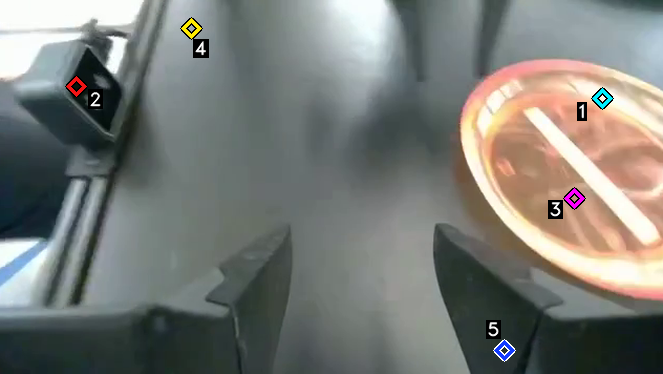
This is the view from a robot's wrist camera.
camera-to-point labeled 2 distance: 18.0 cm.
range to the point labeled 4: 27.9 cm.
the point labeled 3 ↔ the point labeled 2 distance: 28.2 cm.
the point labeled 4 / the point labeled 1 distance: 30.8 cm.
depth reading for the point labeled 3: 19.3 cm.
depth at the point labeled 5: 7.2 cm.
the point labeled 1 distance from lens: 22.2 cm.
